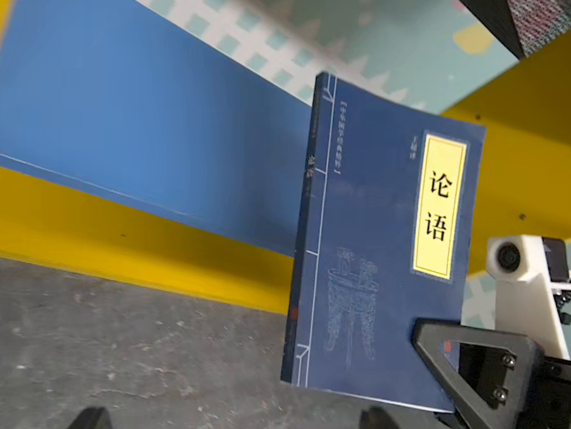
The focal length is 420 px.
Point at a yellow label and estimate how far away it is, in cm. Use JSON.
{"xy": [440, 207], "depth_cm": 29.5}
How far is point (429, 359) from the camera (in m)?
0.267
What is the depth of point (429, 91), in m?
0.799
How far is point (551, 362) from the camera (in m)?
0.274
